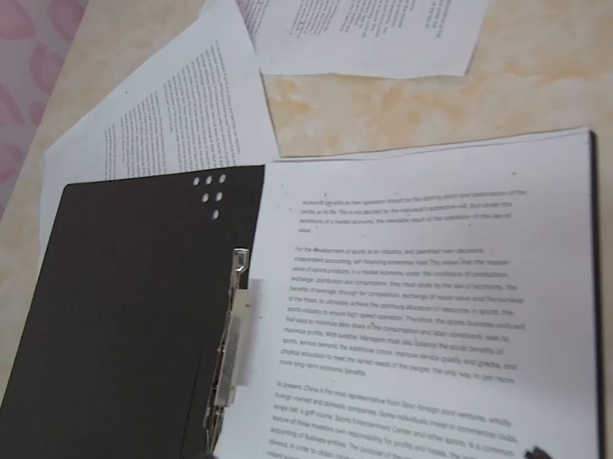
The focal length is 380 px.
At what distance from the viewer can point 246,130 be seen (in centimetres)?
33.8

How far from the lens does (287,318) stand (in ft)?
0.835

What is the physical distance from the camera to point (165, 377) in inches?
11.81

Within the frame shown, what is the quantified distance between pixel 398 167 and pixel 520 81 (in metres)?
0.089

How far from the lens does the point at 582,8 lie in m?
0.217

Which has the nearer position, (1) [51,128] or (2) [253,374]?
(2) [253,374]

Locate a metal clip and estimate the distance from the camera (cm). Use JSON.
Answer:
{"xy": [232, 339], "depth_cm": 25.9}

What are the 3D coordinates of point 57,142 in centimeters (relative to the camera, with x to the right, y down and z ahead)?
(-28.0, -9.1, 49.9)

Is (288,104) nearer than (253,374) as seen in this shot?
No

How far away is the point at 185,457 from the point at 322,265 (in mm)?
155

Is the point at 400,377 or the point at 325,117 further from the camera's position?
the point at 325,117

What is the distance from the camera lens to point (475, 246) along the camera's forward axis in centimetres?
20.5

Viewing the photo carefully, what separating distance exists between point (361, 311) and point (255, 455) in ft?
0.352

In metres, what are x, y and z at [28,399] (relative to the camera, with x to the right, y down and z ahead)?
(-0.243, 0.145, 0.376)

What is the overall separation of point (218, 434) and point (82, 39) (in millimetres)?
511

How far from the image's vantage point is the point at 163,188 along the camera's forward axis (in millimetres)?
371

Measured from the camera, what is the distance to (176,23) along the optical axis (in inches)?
17.77

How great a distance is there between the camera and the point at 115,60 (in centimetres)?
49.4
